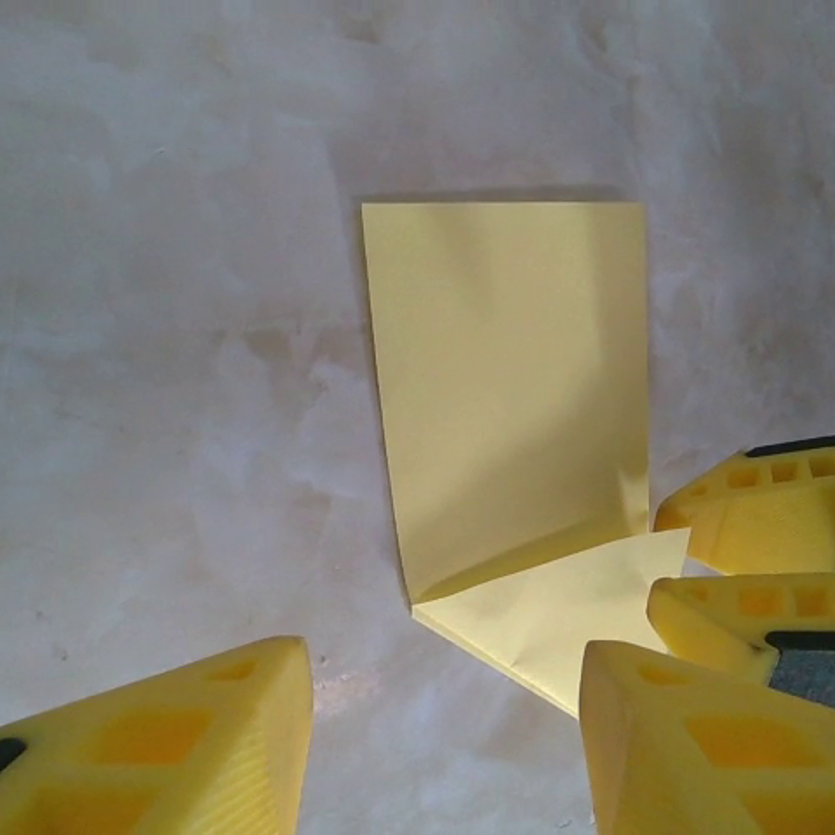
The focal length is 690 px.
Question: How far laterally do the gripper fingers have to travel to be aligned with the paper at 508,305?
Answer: 1.7cm to the right

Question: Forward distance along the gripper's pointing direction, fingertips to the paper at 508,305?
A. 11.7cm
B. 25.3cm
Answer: A

